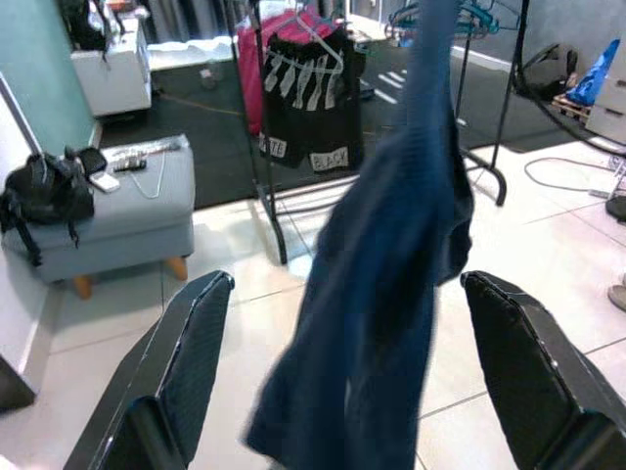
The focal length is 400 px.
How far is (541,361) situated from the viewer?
74 millimetres

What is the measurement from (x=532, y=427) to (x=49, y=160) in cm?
132.4

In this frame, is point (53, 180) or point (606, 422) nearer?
point (606, 422)

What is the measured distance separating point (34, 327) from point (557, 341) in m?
1.35

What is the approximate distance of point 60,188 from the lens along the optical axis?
1.04m

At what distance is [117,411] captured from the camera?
0.218 ft

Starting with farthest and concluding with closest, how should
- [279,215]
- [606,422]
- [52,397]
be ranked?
[279,215]
[52,397]
[606,422]

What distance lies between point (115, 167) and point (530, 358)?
1.41 meters

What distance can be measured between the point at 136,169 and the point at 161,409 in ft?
4.47

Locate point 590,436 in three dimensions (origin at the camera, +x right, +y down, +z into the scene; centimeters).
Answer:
(4.5, 3.3, 6.5)

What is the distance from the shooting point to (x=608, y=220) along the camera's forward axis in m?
1.51

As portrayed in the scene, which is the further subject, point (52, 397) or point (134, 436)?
point (52, 397)

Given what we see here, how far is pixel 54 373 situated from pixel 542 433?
129.5cm

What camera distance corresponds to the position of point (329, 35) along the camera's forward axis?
1132 millimetres

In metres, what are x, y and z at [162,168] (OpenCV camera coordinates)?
(-0.514, -0.212, 1.301)

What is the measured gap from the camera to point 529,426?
3.06 inches

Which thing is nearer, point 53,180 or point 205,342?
point 205,342

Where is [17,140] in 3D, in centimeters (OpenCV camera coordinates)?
(-99.0, -30.4, 128.5)

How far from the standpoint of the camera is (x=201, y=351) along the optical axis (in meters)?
0.08

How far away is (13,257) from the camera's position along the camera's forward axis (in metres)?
1.08

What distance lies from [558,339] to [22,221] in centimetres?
126.6

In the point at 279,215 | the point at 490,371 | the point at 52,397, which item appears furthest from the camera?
the point at 279,215

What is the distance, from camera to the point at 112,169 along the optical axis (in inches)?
50.04
